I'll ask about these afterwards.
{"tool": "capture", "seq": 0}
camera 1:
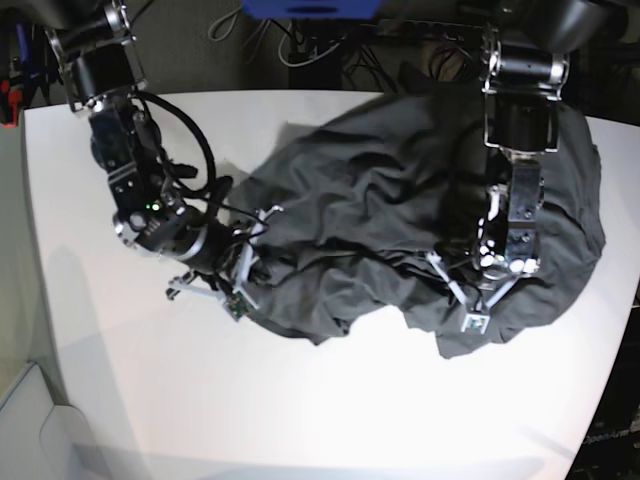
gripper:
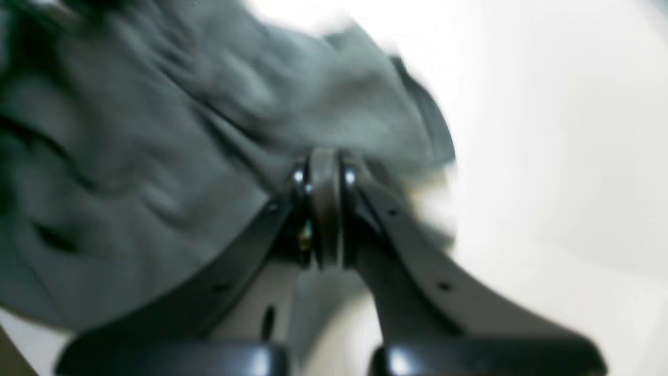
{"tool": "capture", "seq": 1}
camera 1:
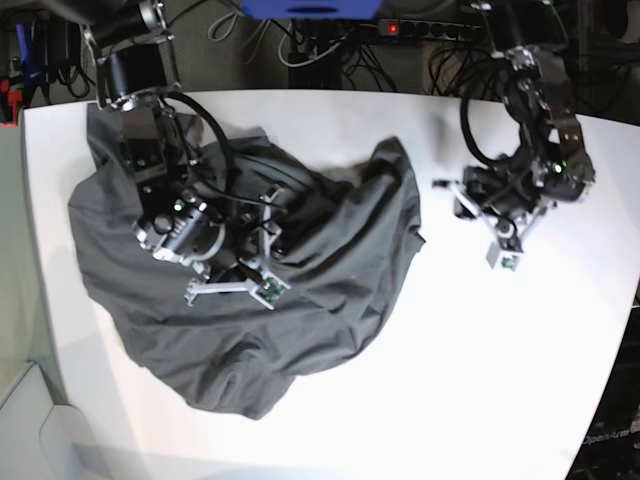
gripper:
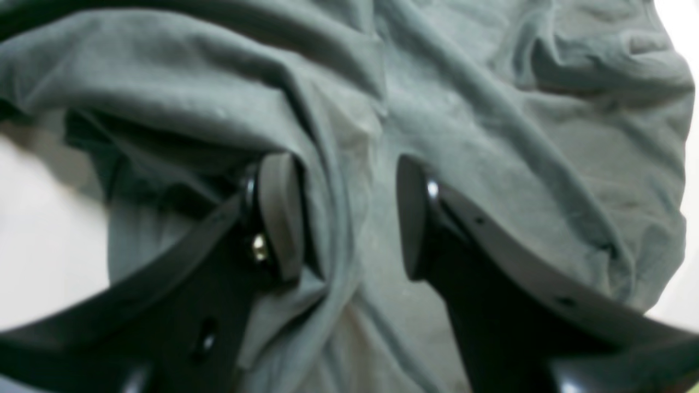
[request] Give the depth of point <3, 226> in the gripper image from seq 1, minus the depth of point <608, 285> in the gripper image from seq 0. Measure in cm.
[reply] -8.5 centimeters
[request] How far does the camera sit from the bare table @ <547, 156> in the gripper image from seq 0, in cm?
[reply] 24.7 centimeters
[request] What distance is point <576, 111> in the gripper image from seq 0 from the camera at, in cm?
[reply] 25.9 centimeters
